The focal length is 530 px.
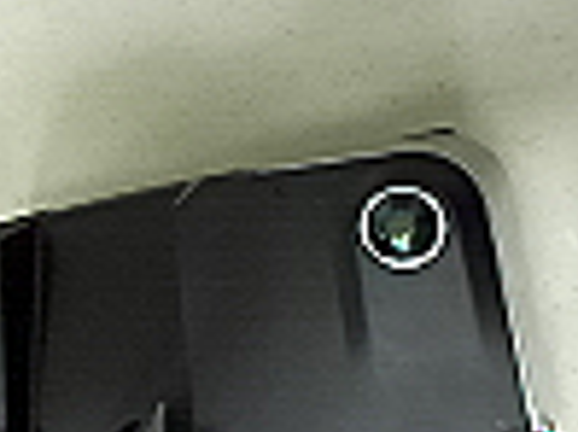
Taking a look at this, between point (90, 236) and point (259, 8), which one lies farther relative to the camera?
point (259, 8)

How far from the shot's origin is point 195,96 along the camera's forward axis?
0.70 meters

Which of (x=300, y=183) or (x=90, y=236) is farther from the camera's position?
(x=90, y=236)

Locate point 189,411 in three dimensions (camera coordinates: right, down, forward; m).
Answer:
(-0.080, 0.158, 0.422)

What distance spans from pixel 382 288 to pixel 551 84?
36.2cm

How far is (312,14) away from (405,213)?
0.41m

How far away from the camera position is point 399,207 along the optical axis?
1.119 feet

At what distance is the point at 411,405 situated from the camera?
0.35 meters

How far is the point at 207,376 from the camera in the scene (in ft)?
1.27

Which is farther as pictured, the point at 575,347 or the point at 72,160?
the point at 72,160

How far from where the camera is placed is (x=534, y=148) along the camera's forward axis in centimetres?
58.1

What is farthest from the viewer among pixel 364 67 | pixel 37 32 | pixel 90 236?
pixel 37 32

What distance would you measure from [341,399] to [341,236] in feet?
0.36

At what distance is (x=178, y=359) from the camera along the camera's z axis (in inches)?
17.11

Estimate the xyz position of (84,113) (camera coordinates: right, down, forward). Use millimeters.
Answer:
(-302, -151, 757)

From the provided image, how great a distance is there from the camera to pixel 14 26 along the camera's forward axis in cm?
79.1

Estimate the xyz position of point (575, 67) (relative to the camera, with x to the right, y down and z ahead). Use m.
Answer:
(0.296, -0.155, 0.569)

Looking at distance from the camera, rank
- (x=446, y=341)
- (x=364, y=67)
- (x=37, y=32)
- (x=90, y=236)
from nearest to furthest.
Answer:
(x=446, y=341)
(x=90, y=236)
(x=364, y=67)
(x=37, y=32)

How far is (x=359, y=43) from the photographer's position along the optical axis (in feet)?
2.10

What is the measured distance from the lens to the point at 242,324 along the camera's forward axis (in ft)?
1.25

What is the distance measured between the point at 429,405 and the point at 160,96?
54.3 centimetres

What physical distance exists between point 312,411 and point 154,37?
56.0 centimetres

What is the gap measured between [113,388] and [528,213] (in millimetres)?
454
